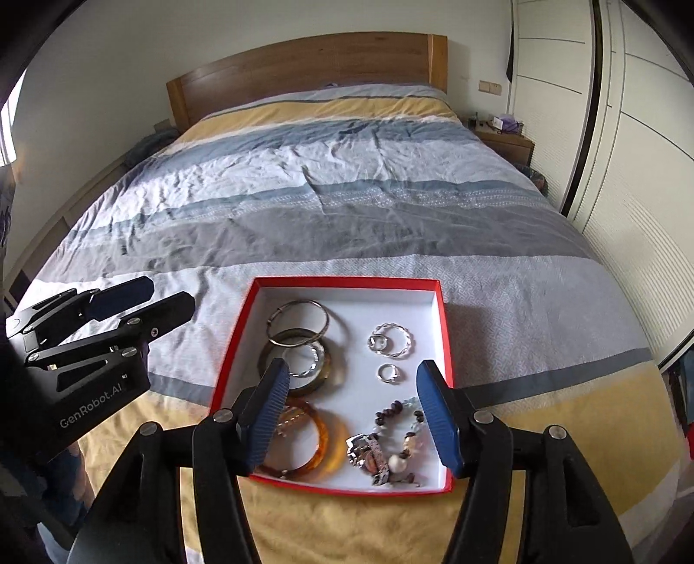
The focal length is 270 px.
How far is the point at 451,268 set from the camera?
1.060 feet

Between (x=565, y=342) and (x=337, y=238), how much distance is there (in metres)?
0.336

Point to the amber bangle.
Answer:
(312, 442)

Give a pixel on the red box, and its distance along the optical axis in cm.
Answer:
(243, 342), 25.8 cm

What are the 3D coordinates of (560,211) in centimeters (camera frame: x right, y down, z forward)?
(109.5, -44.8, 105.1)

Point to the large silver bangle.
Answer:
(299, 323)

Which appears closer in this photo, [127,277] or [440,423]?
[440,423]

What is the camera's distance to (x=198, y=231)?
1.472 feet

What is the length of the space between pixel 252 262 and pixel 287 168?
37.4 centimetres

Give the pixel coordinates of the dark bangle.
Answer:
[299,364]

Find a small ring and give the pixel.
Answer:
[387,372]

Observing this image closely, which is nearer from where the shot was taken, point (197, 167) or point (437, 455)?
point (437, 455)

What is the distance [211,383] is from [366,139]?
31.16 inches

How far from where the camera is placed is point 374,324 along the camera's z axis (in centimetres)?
28.2

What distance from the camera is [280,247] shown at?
379 millimetres

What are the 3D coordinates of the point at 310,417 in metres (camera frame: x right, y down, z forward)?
(-0.039, 0.110, 0.223)

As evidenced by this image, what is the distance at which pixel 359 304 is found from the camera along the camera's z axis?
0.298 m

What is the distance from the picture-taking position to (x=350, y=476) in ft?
0.609

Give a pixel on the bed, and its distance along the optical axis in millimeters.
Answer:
(347, 208), 442 millimeters

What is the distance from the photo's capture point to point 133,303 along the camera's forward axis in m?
0.141

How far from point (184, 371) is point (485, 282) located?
14.86 inches

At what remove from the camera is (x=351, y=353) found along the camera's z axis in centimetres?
26.3

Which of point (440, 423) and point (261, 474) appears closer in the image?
point (440, 423)
